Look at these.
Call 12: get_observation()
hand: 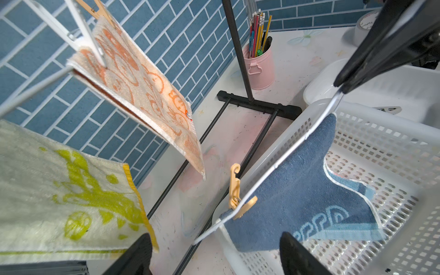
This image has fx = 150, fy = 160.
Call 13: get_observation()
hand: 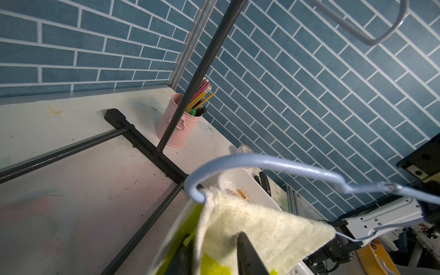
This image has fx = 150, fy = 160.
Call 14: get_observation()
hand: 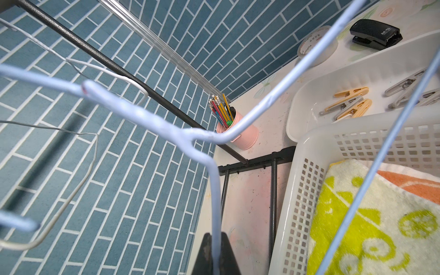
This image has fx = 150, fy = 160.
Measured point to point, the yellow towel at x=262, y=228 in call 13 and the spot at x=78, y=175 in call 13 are 31.3 centimeters apart.
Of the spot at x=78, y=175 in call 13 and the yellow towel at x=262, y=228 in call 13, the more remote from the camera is the spot at x=78, y=175 in call 13.
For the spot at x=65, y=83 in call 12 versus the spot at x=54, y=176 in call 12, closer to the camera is the spot at x=54, y=176 in call 12.
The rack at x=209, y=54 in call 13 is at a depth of 26.4 centimeters.
